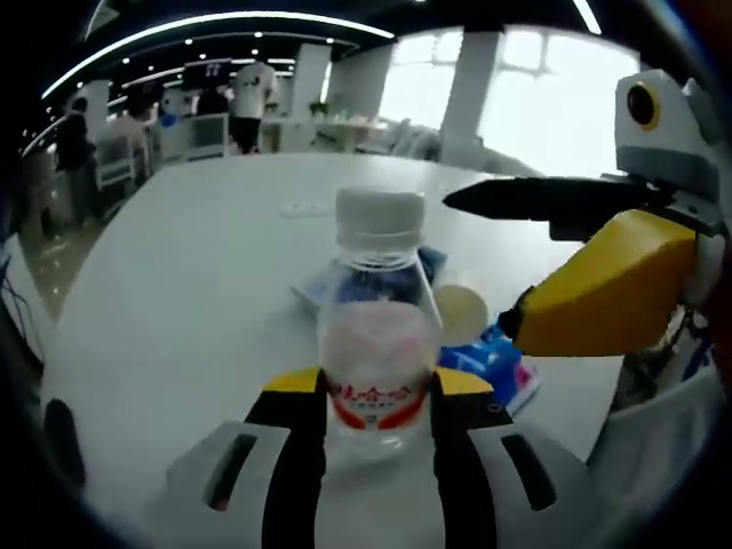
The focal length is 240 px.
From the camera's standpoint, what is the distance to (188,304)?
0.22m

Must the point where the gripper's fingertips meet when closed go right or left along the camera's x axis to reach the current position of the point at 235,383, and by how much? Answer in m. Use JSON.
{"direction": "left", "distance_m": 0.119}

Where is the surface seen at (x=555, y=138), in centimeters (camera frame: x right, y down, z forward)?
(177.8, -128.5, 164.1)

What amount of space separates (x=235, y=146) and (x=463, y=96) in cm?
272.0

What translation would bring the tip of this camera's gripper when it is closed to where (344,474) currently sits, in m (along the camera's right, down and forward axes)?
(-0.020, 0.099, 0.005)

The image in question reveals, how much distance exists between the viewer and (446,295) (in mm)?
223

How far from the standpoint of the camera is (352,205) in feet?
0.24

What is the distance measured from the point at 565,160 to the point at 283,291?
2.59 meters

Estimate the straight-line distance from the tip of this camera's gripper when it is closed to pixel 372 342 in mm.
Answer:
47

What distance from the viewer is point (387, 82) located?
3502mm

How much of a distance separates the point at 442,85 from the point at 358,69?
8.374ft

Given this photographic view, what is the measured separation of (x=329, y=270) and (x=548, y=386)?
32.1 centimetres

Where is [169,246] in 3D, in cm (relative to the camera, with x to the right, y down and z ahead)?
(-33.1, -3.7, 28.6)

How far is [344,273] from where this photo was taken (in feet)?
0.28

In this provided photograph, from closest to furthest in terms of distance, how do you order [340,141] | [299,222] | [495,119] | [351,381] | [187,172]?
[351,381], [299,222], [187,172], [495,119], [340,141]

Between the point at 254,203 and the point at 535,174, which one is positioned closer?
the point at 254,203

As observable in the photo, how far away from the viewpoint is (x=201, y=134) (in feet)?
4.80

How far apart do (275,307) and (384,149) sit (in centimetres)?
261.4

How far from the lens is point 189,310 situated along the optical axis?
21.2 cm

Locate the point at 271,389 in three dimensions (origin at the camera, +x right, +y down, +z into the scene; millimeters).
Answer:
(-41, 48, 82)

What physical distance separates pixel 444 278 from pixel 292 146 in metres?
3.02

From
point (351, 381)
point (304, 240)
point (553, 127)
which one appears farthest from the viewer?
point (553, 127)

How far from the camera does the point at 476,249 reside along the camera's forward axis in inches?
17.87

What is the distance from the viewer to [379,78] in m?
3.62

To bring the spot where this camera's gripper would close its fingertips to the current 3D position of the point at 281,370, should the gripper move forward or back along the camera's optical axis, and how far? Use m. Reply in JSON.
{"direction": "forward", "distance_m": 0.068}

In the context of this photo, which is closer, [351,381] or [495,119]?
[351,381]
